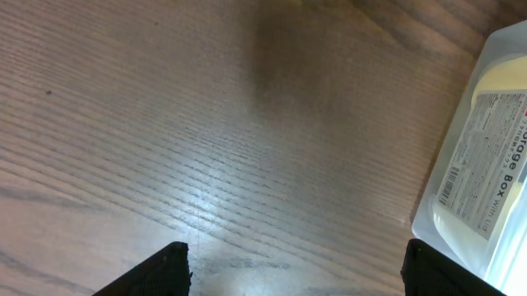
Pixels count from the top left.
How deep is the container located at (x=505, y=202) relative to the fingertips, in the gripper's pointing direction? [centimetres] 5.2 cm
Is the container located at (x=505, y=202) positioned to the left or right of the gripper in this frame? right
